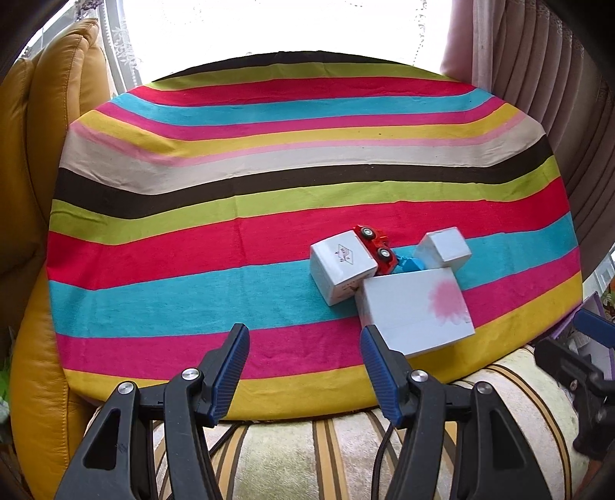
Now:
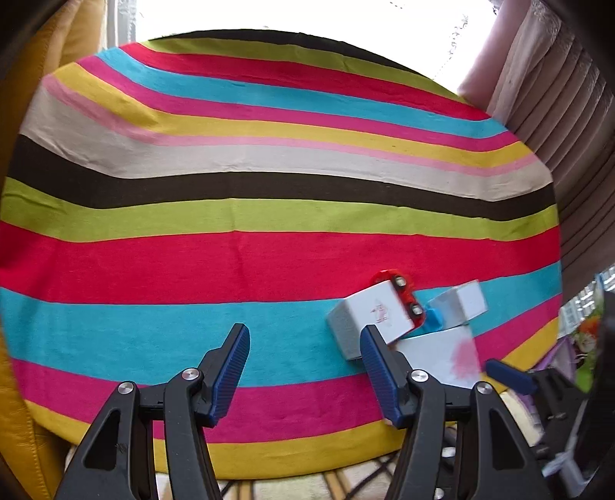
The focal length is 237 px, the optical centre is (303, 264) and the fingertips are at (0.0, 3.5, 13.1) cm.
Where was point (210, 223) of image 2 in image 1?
[219, 216]
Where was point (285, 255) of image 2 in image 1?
[276, 230]
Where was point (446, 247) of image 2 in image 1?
[433, 209]
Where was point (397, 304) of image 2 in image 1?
[360, 247]
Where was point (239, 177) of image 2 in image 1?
[241, 180]
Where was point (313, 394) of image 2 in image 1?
[299, 335]
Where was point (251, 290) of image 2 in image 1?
[249, 258]
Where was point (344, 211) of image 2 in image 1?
[329, 191]
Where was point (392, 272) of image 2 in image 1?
[362, 226]
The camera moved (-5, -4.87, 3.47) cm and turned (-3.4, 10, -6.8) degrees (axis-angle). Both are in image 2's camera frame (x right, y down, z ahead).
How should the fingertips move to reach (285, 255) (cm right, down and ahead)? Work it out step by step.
Match in image 1: (276, 230)
Lens distortion: small
Corrected for the turn = (276, 230) rotated by (3.4, -10, 6.8) degrees = (238, 208)
Disparity in x = 238 - 285 = -47 px
Pixels from centre = 238 - 303 = -65 px
Depth = (focal length · move right - pixels from centre · move ahead) / disparity = (237 · (-5) - (-65) · 3.47) / (-47) = (-1185 - (-225.55)) / (-47) = -959.45 / (-47) = 20.4 cm
Right of the camera = (x - centre x) · depth / focal length = (285 - 303) · 20.4 / 237 = -1.5 cm
Down from the camera = (y - centre y) · depth / focal length = (255 - 264) · 20.4 / 237 = -0.8 cm
From the fingertips = (right, down, depth) - fingertips = (-1.5, -0.8, 20.4) - (0.0, 3.5, 13.1) = (-1.5, -4.3, 7.3) cm
If I closed now, would that point be between the fingertips? no
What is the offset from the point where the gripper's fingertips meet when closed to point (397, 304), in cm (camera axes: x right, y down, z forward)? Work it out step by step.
Match in image 1: (360, 247)
Lens distortion: small
Corrected for the turn = (360, 247) rotated by (3.4, -10, 6.8) degrees = (320, 238)
Disparity in x = 320 - 397 = -77 px
Pixels from centre = 320 - 303 = 17 px
Depth = (focal length · move right - pixels from centre · move ahead) / disparity = (237 · (-5) - 17 · 3.47) / (-77) = (-1185 - 58.99) / (-77) = -1243.99 / (-77) = 16.2 cm
Right of the camera ≈ 6.8 cm
Down from the camera ≈ 2.9 cm
From the fingertips = (right, down, depth) - fingertips = (6.8, 2.9, 16.2) - (0.0, 3.5, 13.1) = (6.8, -0.6, 3.1) cm
If I closed now, would that point be between the fingertips? no
